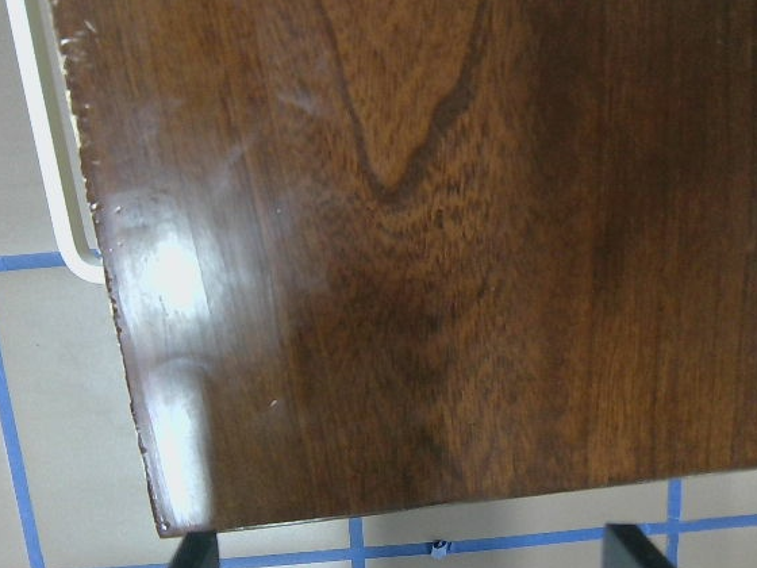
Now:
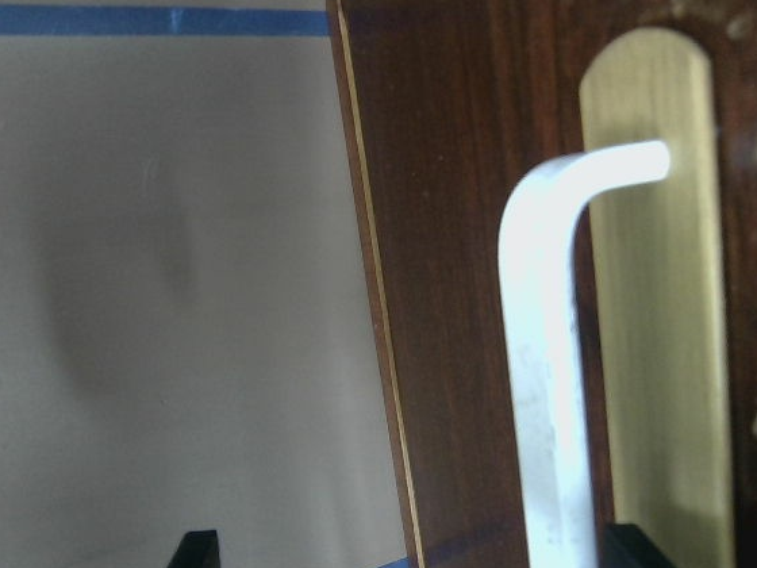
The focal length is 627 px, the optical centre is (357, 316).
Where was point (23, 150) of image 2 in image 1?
out of view
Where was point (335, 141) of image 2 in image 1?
out of view
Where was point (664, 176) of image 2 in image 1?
out of view
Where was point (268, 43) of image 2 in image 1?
out of view
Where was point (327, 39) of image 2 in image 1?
out of view
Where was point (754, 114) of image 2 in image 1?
out of view
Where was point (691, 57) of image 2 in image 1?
out of view
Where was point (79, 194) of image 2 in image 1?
out of view
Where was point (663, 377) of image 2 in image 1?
out of view
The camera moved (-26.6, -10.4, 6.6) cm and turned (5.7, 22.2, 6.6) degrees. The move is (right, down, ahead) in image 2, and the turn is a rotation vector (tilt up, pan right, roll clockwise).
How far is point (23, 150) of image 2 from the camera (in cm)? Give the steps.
Match in image 1: out of view, so can't triangulate
Estimated depth ~ 21.1 cm
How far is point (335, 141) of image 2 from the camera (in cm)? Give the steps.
Match in image 1: out of view, so can't triangulate
Estimated depth ~ 25.6 cm
